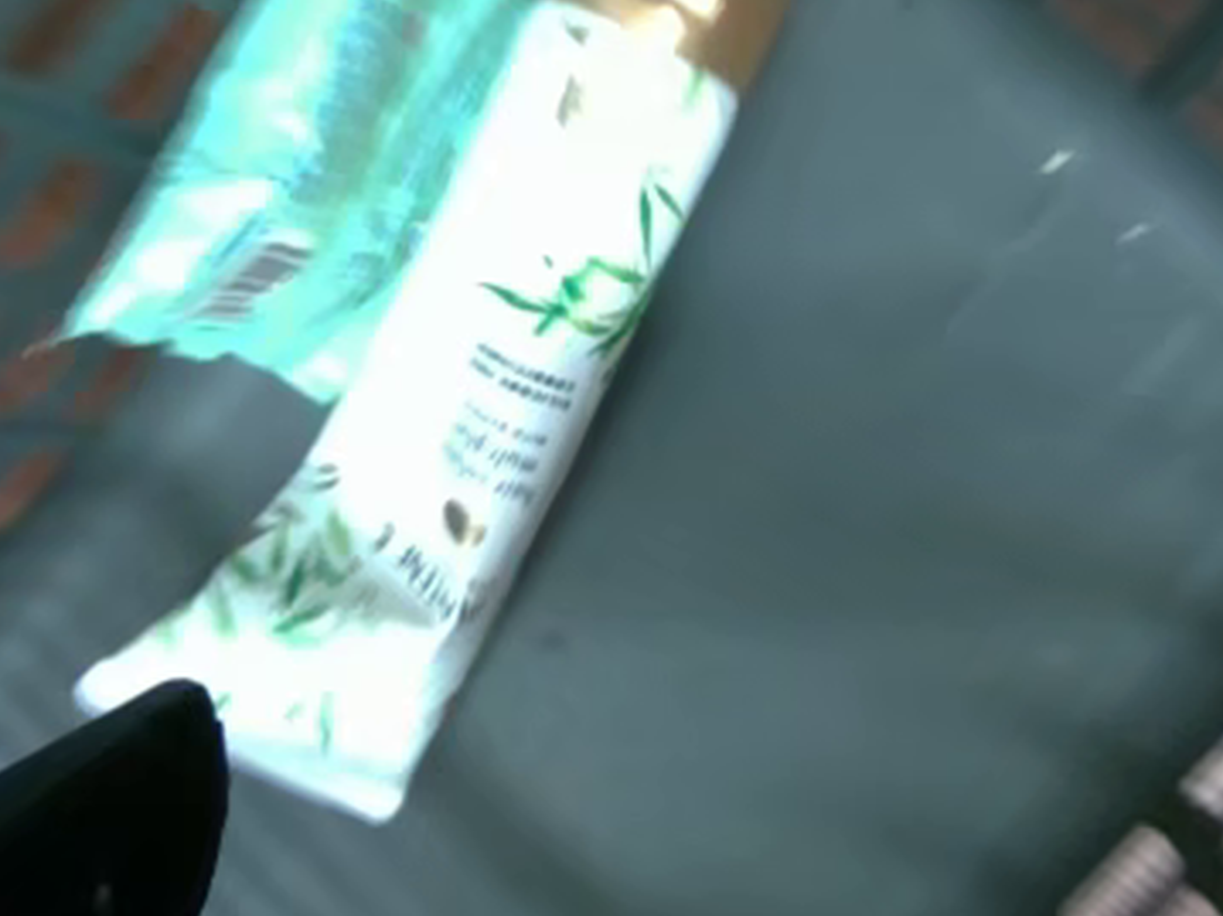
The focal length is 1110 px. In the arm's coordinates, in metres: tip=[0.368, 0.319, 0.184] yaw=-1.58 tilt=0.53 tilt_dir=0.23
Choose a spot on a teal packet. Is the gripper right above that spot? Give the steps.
Teal packet: at (277, 219)
Going straight down, the gripper lands at: (823, 541)
Gap right in the picture ~ -0.100 m
Gap up in the picture ~ 0.065 m
Picture right, in the arm's axes = (cos(yaw), sin(yaw)) = (cos(-1.58), sin(-1.58)) = (-0.009, -1.000)
Picture up, in the arm's axes = (-sin(yaw), cos(yaw)) = (1.000, -0.009)
Move = gap right * picture right + gap up * picture up = -0.100 * (-0.009, -1.000) + 0.065 * (1.000, -0.009) = (0.066, 0.099) m
Target = tip + move = (0.368, 0.319) + (0.066, 0.099) = (0.434, 0.418) m
Distance to move = sqrt(0.066**2 + 0.099**2) = 0.119 m
Lined up (within 0.02 m)? 0.119 >= 0.02, so no
